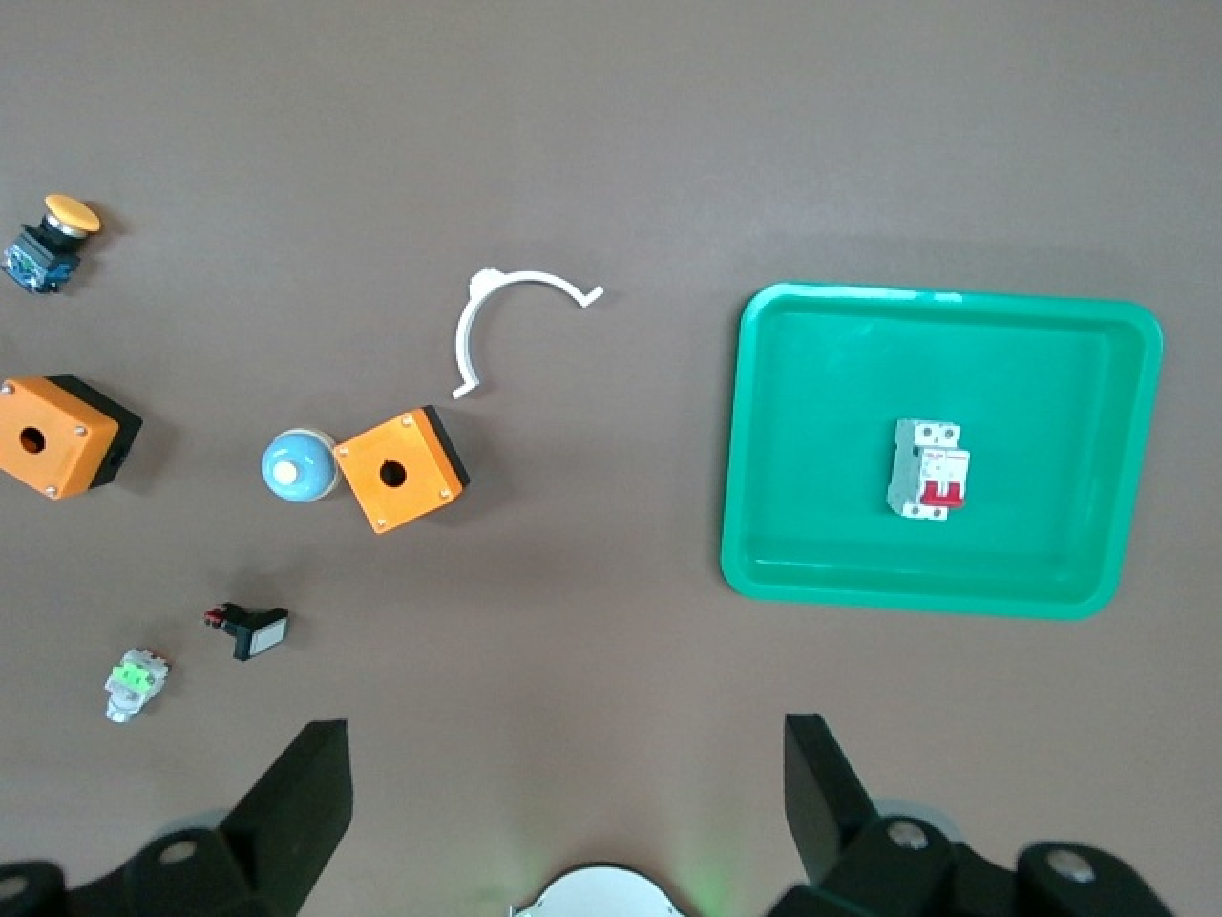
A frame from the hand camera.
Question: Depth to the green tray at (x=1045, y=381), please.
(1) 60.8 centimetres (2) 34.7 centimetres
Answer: (1) 60.8 centimetres

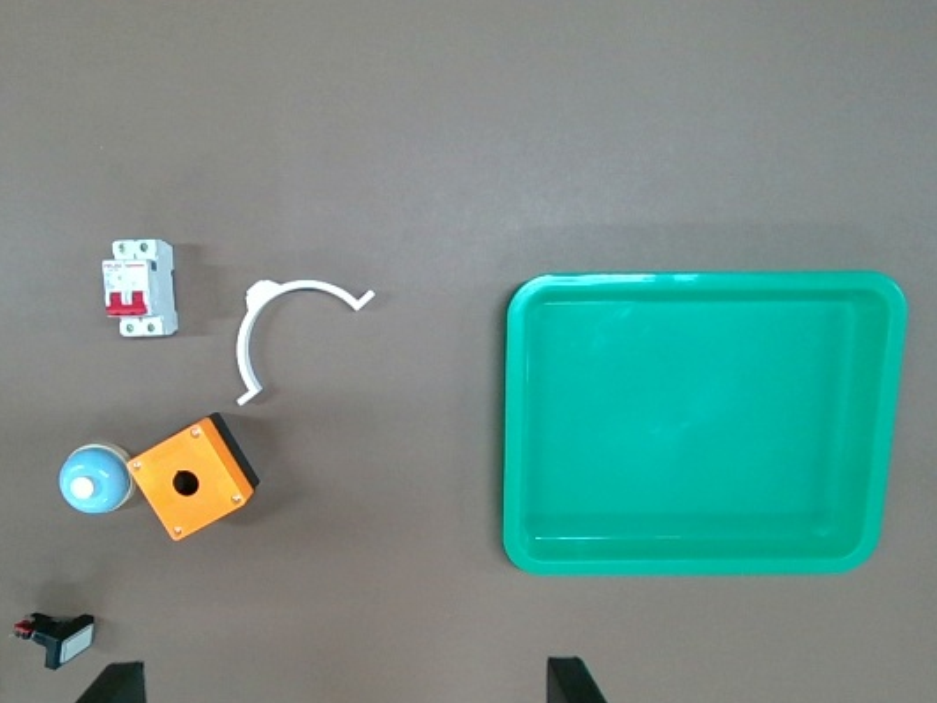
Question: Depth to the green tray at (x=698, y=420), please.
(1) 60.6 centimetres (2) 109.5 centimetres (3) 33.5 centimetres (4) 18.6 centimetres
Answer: (1) 60.6 centimetres

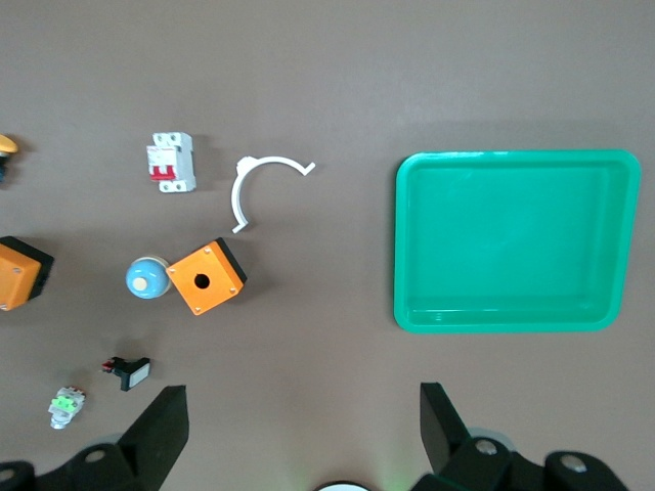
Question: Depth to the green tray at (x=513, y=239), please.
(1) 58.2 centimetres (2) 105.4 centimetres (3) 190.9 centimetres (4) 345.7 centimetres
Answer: (1) 58.2 centimetres

